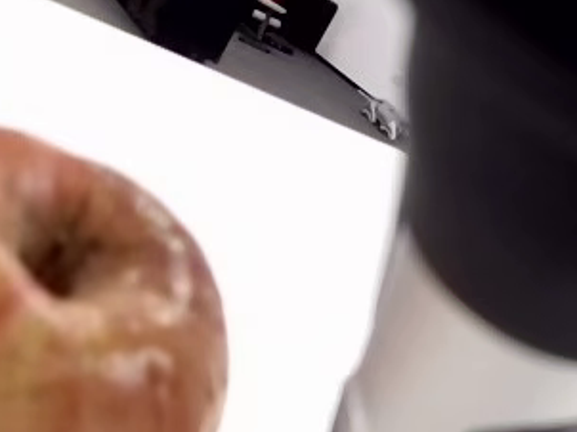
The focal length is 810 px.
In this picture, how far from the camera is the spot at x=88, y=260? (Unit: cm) 10.4 centimetres or so.
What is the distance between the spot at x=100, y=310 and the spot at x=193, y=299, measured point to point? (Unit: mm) Somewhere around 16 millimetres.
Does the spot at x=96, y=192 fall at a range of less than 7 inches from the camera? Yep.
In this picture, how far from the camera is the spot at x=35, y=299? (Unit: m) I'd estimate 0.088 metres.
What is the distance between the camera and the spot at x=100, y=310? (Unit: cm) Around 9.5 centimetres.
